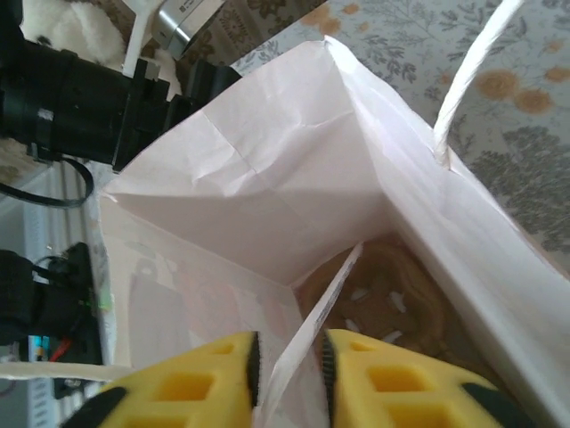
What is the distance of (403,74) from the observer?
0.42 metres

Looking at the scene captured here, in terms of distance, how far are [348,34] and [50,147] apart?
417 mm

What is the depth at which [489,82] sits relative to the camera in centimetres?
37.8

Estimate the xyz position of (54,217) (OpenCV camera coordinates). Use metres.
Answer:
(-0.379, 0.006, 0.561)

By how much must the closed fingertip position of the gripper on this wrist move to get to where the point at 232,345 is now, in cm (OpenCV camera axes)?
(-1.4, -0.5, -1.3)

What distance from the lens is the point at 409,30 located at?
1.453 feet

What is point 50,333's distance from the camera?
419mm

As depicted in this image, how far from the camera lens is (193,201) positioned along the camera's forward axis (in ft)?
0.53

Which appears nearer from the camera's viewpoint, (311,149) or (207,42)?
(311,149)

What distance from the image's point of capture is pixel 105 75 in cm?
19.2

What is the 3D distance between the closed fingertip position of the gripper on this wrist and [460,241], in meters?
0.09

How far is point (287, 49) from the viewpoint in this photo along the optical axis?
51.0 centimetres

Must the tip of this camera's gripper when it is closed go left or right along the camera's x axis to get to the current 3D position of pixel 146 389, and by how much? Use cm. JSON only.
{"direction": "left", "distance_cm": 2.7}

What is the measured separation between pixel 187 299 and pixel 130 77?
0.439 ft

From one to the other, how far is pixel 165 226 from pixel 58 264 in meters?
0.43

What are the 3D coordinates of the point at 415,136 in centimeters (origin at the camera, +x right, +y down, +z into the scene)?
(3.9, -2.4, 10.7)

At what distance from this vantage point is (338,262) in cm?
31.6

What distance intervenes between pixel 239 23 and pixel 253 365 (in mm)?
600

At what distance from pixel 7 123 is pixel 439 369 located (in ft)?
0.72

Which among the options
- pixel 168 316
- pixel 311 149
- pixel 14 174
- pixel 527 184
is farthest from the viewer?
pixel 14 174

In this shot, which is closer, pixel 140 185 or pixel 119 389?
pixel 119 389

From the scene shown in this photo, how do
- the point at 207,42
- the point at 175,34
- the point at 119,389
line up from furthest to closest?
the point at 207,42, the point at 175,34, the point at 119,389

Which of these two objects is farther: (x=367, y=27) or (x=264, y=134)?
(x=367, y=27)

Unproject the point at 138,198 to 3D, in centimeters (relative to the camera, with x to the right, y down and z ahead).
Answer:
(-6.4, -0.7, 14.8)

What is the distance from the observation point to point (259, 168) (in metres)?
0.16

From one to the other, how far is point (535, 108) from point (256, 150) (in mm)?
340

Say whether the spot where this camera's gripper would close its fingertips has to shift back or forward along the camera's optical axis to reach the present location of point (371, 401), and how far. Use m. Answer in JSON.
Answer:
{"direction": "back", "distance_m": 0.035}
